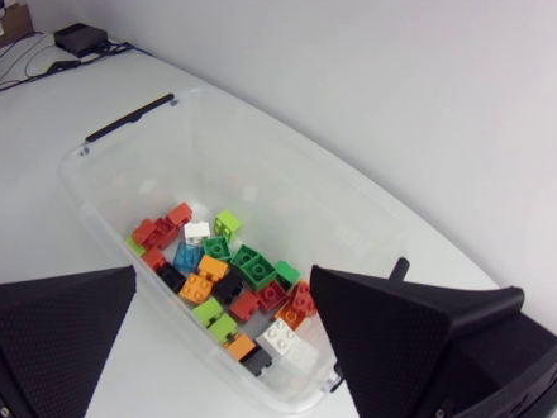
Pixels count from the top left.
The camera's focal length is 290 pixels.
### Estimate the distance from the camera to the container at [251, 124].
Options: 284 mm | 196 mm
284 mm

### What's the length of the vector from point [70, 300] to the container at [251, 124]?
Options: 257 mm | 71 mm | 135 mm | 37 mm
257 mm

### Give me the range from the camera to point [160, 74].
Options: 186 mm | 340 mm | 102 mm | 620 mm
620 mm

### Depth reading at point [176, 278]?
Options: 193 mm | 71 mm | 317 mm | 117 mm
317 mm

### Between point [352, 39] and point [94, 336], what's closest to the camera?
Options: point [94, 336] | point [352, 39]
point [94, 336]

### Checking: how far is point [17, 270] from my camera right now?
Options: 279 mm | 487 mm
279 mm

### Depth of point [229, 158] from the viewer?
Options: 324 mm | 594 mm | 1091 mm
324 mm

### Camera-to-point [70, 300] range?
Options: 24 mm | 53 mm
53 mm

